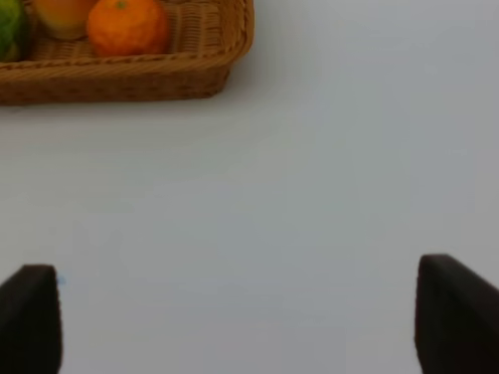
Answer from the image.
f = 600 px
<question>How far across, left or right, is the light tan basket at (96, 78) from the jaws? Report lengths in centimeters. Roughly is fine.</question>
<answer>left 10 centimeters</answer>
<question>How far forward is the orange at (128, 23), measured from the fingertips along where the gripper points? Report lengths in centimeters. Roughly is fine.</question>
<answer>43 centimeters</answer>
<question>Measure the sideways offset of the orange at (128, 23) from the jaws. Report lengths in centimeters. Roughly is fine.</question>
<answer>left 8 centimeters</answer>
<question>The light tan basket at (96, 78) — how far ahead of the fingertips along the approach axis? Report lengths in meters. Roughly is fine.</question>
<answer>0.39 meters</answer>
